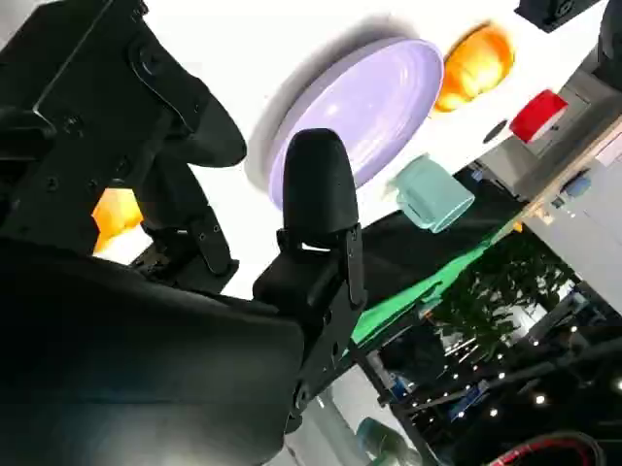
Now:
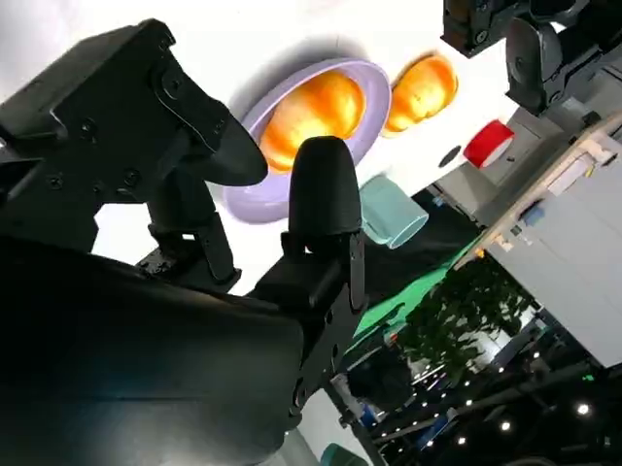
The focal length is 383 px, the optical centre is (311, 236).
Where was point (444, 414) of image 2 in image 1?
[476, 386]
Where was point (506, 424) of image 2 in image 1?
[541, 397]
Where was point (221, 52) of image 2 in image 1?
[268, 42]
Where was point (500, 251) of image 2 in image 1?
[539, 225]
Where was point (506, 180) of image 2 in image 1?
[549, 150]
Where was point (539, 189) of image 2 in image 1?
[586, 159]
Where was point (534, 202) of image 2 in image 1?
[579, 172]
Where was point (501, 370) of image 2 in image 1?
[535, 344]
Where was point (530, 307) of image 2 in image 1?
[568, 281]
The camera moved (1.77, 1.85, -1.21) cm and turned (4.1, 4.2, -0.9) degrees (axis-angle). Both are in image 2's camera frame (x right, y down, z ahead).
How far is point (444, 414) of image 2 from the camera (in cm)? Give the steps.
Same point in image 1: (476, 386)
Lens distortion: small
Without the rotation = (476, 386) rotated by (-4.1, -4.2, 0.9) degrees = (446, 416)
Disparity in x = 446 - 444 = 2 px, too small to triangulate
Depth by eye ≈ 433.6 cm
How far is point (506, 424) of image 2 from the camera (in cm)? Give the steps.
Same point in image 1: (541, 397)
Lens distortion: small
Without the rotation = (541, 397) rotated by (-4.1, -4.2, 0.9) degrees = (508, 426)
Disparity in x = 508 - 506 = 2 px, too small to triangulate
Depth by eye ≈ 404.0 cm
